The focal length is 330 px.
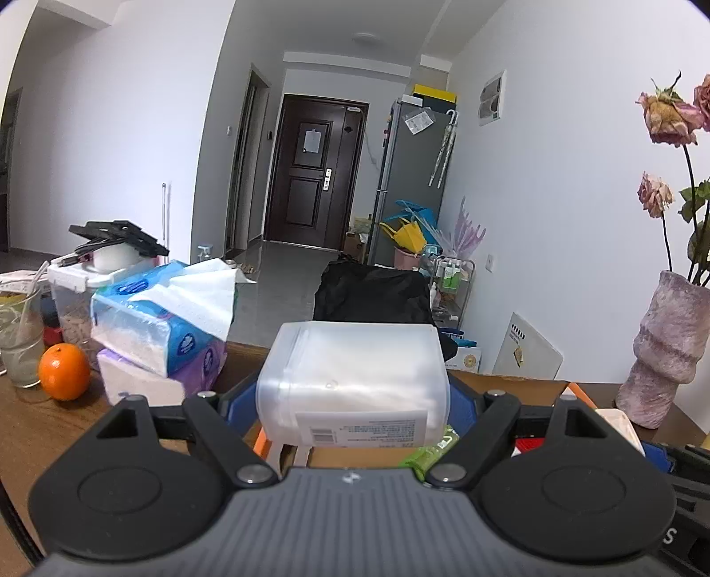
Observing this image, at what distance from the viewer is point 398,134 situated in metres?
2.59

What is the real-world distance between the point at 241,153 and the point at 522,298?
124.78 inches

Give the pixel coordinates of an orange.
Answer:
(64, 372)

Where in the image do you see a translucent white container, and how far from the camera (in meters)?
(353, 377), 0.123 meters

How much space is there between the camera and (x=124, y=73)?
1842 millimetres

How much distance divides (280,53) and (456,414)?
461.5 centimetres

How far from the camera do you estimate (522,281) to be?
134.8 cm

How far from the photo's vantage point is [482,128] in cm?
195.8

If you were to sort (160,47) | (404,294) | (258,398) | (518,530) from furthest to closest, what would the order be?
(160,47)
(404,294)
(258,398)
(518,530)

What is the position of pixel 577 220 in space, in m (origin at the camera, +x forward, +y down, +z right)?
(0.980, -0.273, 0.810)

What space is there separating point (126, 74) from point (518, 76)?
2.98 metres

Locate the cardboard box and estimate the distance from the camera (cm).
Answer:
(510,381), 33.8 cm

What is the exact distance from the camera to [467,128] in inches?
89.47

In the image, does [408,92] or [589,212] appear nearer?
[589,212]

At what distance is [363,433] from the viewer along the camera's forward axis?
0.12 metres

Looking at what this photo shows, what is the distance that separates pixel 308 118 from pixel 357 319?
145.97 inches

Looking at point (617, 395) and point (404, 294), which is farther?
point (404, 294)

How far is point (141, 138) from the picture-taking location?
2069mm

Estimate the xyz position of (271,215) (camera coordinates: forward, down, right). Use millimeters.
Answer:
(4483, -1122, -1148)

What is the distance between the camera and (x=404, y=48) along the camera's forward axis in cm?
299.5
